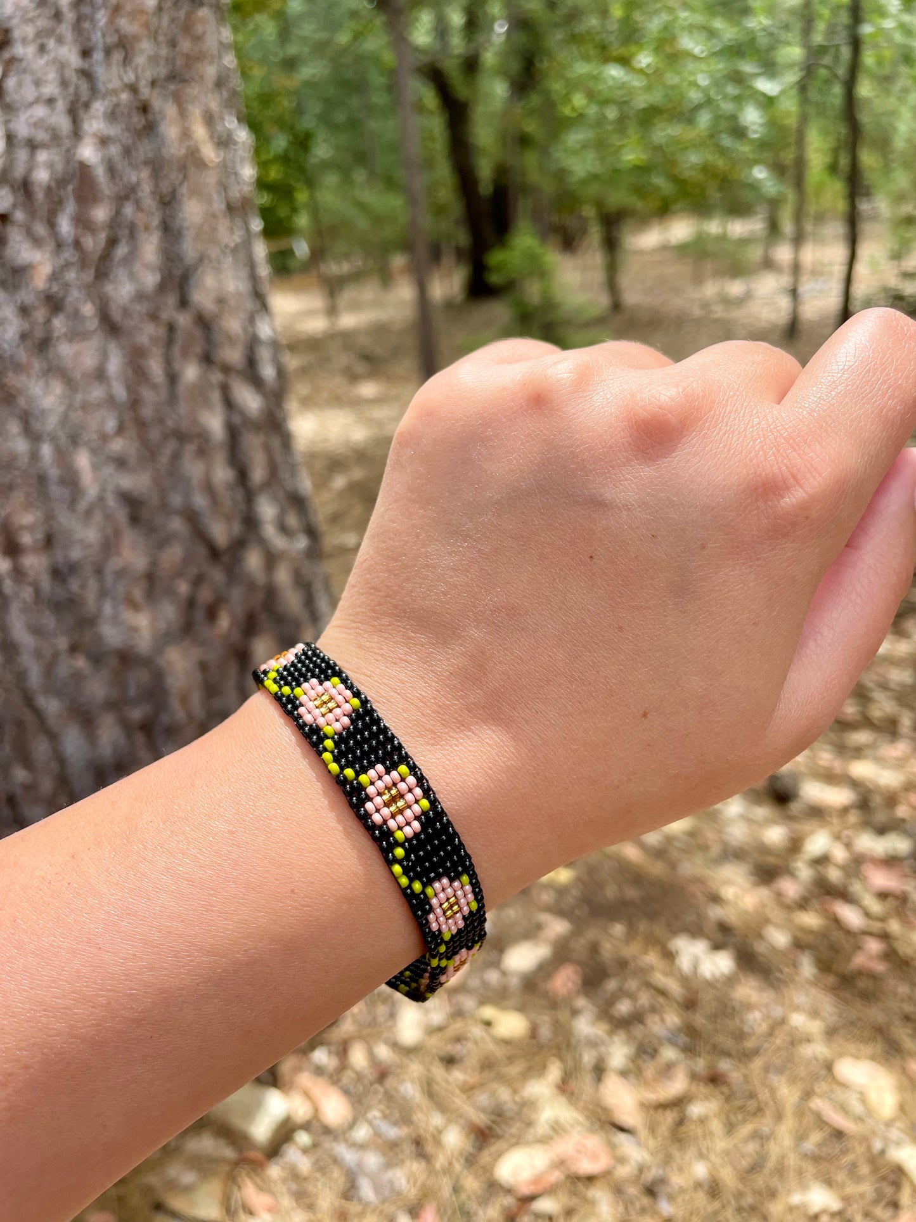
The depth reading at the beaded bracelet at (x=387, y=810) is 0.188 meters.
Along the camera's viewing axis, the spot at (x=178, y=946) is 0.182 meters out.
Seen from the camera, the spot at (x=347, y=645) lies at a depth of 0.207 meters.
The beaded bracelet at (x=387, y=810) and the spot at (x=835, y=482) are 0.085 meters apart.
